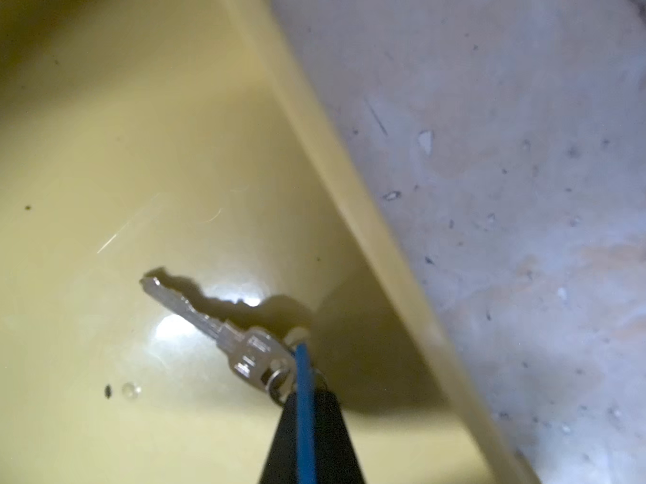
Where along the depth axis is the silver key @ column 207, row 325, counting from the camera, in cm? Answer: Roughly 9.6 centimetres from the viewpoint.
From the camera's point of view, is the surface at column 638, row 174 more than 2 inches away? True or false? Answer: true
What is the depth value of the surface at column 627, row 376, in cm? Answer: Estimated at 10.2 centimetres.
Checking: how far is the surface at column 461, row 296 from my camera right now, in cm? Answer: Somewhere near 9.8 centimetres.
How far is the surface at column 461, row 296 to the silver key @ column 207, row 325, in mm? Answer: Approximately 76 millimetres.
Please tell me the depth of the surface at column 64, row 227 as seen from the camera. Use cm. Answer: Maybe 8.7 centimetres.
